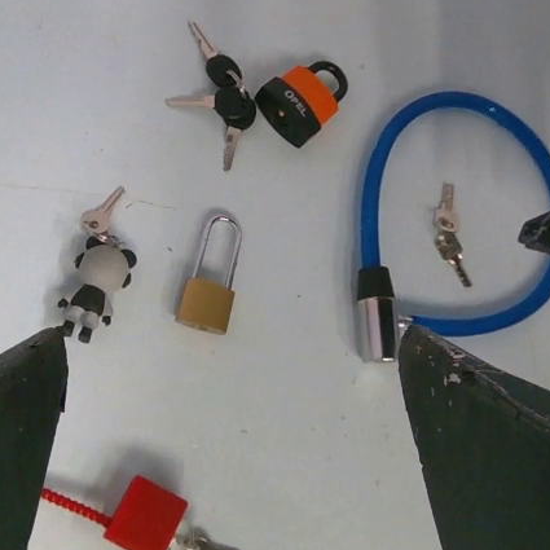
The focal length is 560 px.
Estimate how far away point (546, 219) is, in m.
0.294
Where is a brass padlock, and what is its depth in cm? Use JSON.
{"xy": [206, 302], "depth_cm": 31.8}
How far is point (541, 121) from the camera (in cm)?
47.1
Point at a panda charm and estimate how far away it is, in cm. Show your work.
Location: (104, 263)
Edge pixels: (72, 334), (117, 241)
Apparent size = sqrt((117 - 72)^2 + (334 - 241)^2) = 103 px
True size: about 5.6 cm
Distance = focal length * true size / apparent size = 560 * 5.6 / 103 = 30.4 cm
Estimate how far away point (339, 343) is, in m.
0.353
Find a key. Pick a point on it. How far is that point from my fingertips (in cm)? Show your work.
Where the fingertips would meet: pixel (233, 345), depth: about 14.9 cm
Key: pixel (451, 250), depth: about 39.8 cm
Forward = object depth - fingertip depth = 39.8 - 14.9 = 24.9 cm
Right of the fingertips: about 15.3 cm
Down from the fingertips: about -3.6 cm
Straight-line distance = sqrt(forward^2 + right^2 + down^2) = sqrt(24.9^2 + 15.3^2 + (-3.6)^2) = 29.4 cm
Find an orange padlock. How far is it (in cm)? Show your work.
Location: (294, 99)
Edge pixels: (284, 75), (328, 119)
Apparent size = sqrt((328 - 284)^2 + (119 - 75)^2) = 62 px
True size: about 4.1 cm
Distance = focal length * true size / apparent size = 560 * 4.1 / 62 = 37.0 cm
